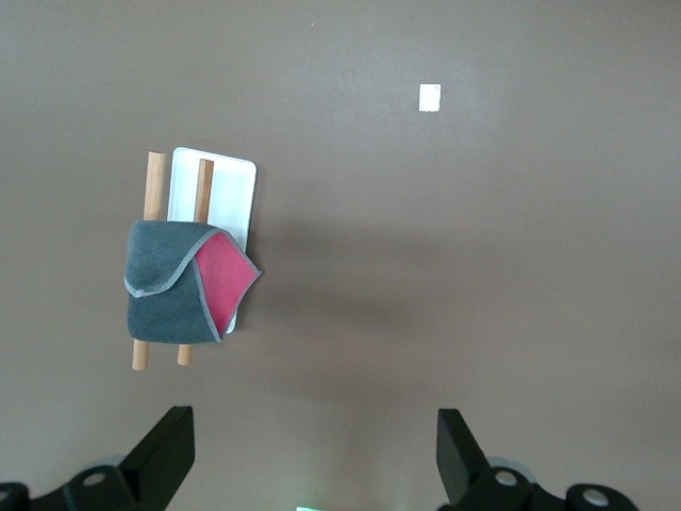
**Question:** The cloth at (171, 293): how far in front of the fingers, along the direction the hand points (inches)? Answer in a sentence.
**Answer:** For the fingertips to be even with the cloth at (171, 293), the arm must advance 10.5 in.

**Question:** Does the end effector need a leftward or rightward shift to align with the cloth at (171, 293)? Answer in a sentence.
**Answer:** With respect to the fingers, the cloth at (171, 293) is located on the left.

